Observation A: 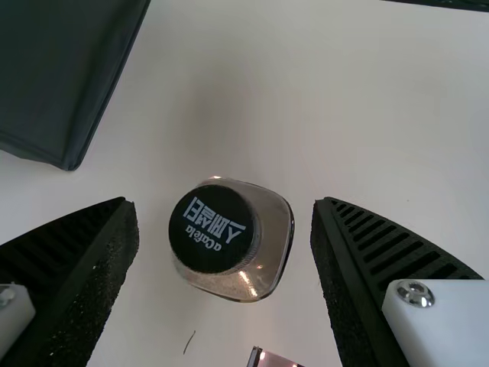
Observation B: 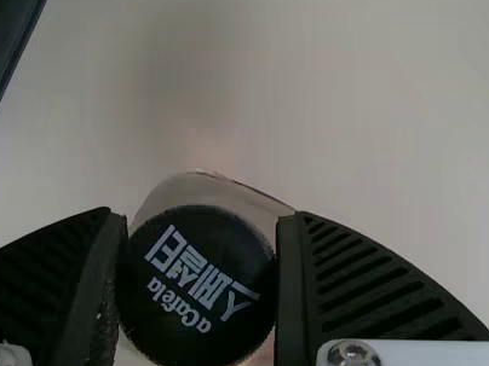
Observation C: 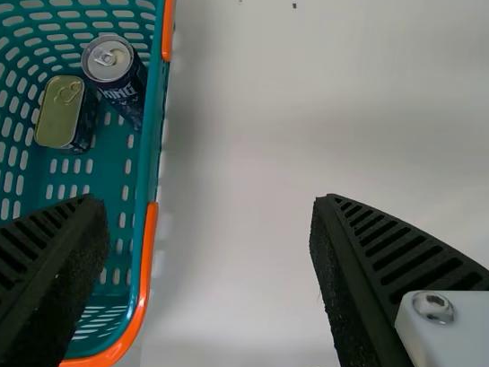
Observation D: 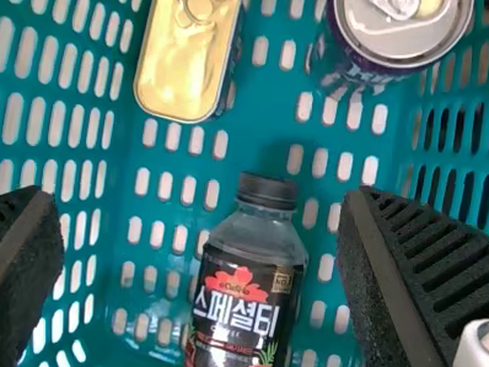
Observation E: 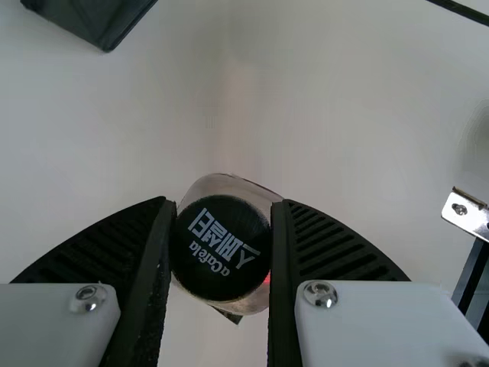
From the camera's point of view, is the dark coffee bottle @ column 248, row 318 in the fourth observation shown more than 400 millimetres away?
no
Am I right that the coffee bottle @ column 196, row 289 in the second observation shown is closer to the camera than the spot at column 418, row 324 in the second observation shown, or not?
no
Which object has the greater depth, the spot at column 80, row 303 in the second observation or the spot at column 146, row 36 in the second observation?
the spot at column 146, row 36 in the second observation
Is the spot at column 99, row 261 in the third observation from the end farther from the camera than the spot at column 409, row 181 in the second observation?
no
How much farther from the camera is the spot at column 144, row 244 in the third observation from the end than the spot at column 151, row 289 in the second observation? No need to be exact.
146 millimetres
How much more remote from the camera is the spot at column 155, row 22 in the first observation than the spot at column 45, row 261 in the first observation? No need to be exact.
282 millimetres
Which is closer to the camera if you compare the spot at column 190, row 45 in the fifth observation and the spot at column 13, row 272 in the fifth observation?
the spot at column 13, row 272 in the fifth observation
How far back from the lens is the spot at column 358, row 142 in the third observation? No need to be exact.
336 millimetres
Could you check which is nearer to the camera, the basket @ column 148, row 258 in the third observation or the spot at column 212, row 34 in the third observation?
the basket @ column 148, row 258 in the third observation
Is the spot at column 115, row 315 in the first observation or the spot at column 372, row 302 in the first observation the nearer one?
the spot at column 372, row 302 in the first observation
